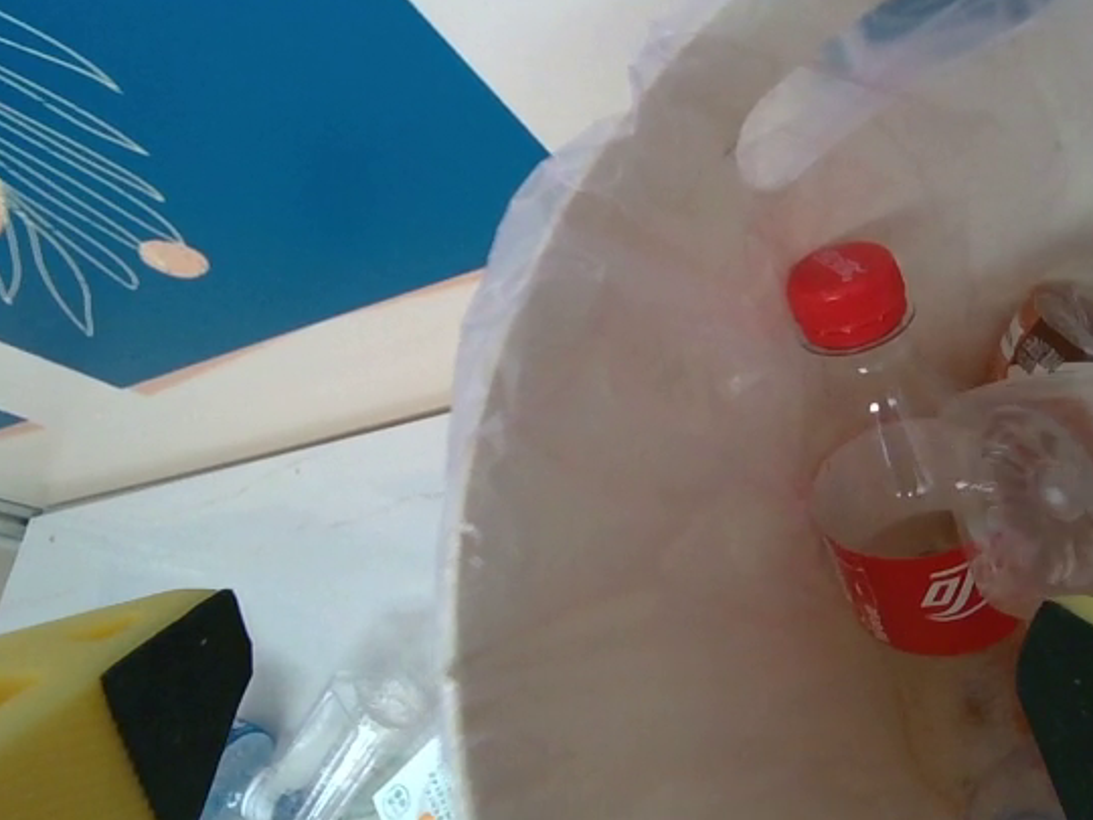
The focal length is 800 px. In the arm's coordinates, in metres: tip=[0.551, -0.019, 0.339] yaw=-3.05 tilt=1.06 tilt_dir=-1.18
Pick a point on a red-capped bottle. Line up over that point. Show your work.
Red-capped bottle: pixel (883, 488)
Where the gripper would land: (973, 753)
Offset right in the picture: about 0.008 m, ignoring height (the point only appears left of the landing spot because of the viewpoint)
Offset up in the picture: about 0.062 m
Picture right, in the arm's axes = (cos(yaw), sin(yaw)) = (cos(-3.05), sin(-3.05)) = (-0.996, -0.091)
Picture up, in the arm's axes = (-sin(yaw), cos(yaw)) = (0.091, -0.996)
Move = offset right * picture right + offset up * picture up = 0.008 * (-0.996, -0.091) + 0.062 * (0.091, -0.996) = (-0.002, -0.062) m
Target = tip + move = (0.551, -0.019) + (-0.002, -0.062) = (0.549, -0.081) m
Distance to move = sqrt((-0.002)^2 + (-0.062)^2) = 0.062 m
Already lined up (within 0.02 m)? 0.062 >= 0.02, so no
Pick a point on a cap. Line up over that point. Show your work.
Cap: pixel (849, 300)
Where the gripper would land: (973, 753)
Offset right in the picture: about 0.016 m, ignoring height (the point only appears left of the landing spot because of the viewpoint)
Offset up in the picture: about 0.095 m
Picture right, in the arm's axes = (cos(yaw), sin(yaw)) = (cos(-3.05), sin(-3.05)) = (-0.996, -0.091)
Picture up, in the arm's axes = (-sin(yaw), cos(yaw)) = (0.091, -0.996)
Move = offset right * picture right + offset up * picture up = 0.016 * (-0.996, -0.091) + 0.095 * (0.091, -0.996) = (-0.007, -0.096) m
Target = tip + move = (0.551, -0.019) + (-0.007, -0.096) = (0.544, -0.115) m
Distance to move = sqrt((-0.007)^2 + (-0.096)^2) = 0.096 m
Already lined up (within 0.02 m)? 0.096 >= 0.02, so no
